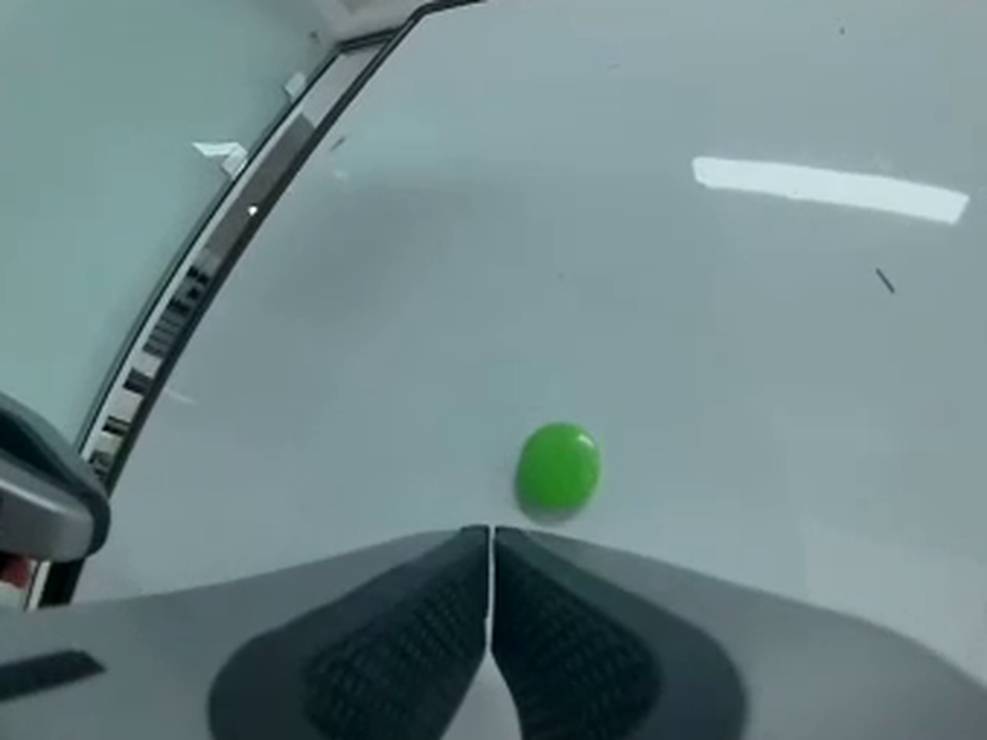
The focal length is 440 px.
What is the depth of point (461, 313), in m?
0.215
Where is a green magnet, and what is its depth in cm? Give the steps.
Position in the image: (557, 467)
Edge pixels: (516, 473), (604, 473)
Size in the image = 604 − 516 = 88 px
Real size ≈ 3.3 cm
Distance = focal length × real size / size in the image = 440 × 3.3 / 88 = 16.5 cm
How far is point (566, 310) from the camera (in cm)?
19.1
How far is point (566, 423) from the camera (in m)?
0.165
